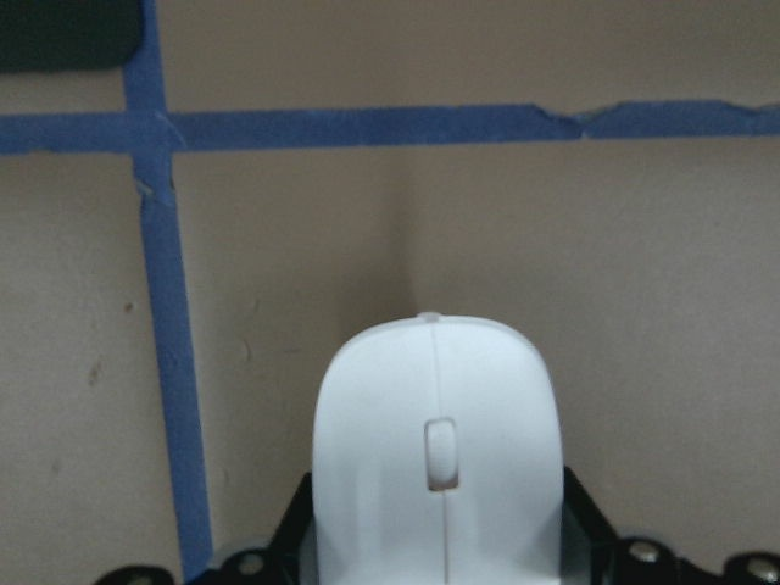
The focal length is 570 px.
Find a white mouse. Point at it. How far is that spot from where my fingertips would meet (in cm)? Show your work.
Where the fingertips would meet: pixel (434, 496), depth ≈ 16.0 cm
White mouse: pixel (436, 468), depth ≈ 14.1 cm
Ahead = object depth − fingertip depth = 14.1 − 16.0 = -1.9 cm
Right of the fingertips ≈ -0.1 cm
Down from the fingertips ≈ -1.4 cm
Distance = √(ahead² + right² + down²) = √((-1.9)² + (-0.1)² + (-1.4)²) = 2.4 cm
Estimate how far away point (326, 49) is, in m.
0.17
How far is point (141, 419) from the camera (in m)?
0.18
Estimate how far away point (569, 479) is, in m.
0.14
